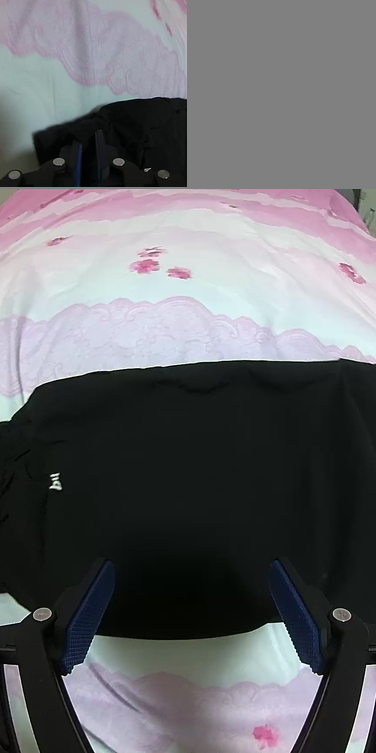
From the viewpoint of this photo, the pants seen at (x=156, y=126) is 0.188 m away.
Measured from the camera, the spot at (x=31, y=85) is 0.119 m away.
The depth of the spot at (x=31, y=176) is 0.067 m.
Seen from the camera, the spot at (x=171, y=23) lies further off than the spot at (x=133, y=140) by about 0.164 m.
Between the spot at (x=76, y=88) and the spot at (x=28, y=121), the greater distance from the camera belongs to the spot at (x=76, y=88).
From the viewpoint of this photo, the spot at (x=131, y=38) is 0.197 m away.
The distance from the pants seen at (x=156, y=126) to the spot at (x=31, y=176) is 0.173 m.
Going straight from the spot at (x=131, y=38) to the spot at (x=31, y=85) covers 0.153 m.
